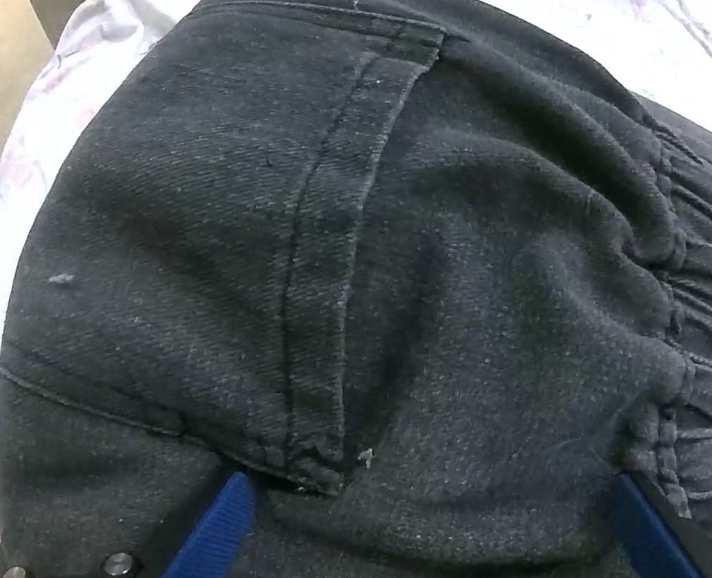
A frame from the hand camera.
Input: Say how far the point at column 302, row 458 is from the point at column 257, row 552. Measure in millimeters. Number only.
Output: 29
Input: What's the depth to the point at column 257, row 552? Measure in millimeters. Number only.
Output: 90
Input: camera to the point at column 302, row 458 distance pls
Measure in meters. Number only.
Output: 0.090
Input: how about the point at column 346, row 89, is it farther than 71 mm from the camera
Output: yes
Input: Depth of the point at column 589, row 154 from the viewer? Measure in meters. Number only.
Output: 0.109
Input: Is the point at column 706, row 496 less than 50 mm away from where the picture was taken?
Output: no
